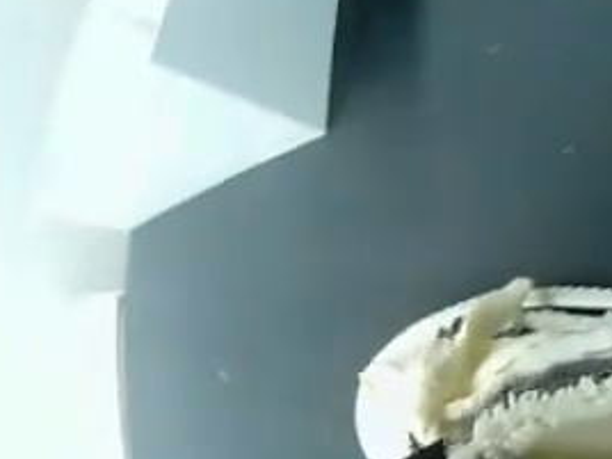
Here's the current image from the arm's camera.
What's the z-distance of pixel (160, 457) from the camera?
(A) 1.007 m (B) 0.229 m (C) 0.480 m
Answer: (C) 0.480 m
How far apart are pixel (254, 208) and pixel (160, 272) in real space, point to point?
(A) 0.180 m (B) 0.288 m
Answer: (A) 0.180 m
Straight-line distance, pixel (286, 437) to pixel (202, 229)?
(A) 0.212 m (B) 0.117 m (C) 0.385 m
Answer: (A) 0.212 m
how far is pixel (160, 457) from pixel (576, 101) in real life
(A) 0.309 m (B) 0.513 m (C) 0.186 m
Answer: (B) 0.513 m
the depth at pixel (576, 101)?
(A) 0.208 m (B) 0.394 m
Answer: (A) 0.208 m
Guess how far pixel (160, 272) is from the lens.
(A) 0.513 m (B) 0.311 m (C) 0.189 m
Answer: (A) 0.513 m
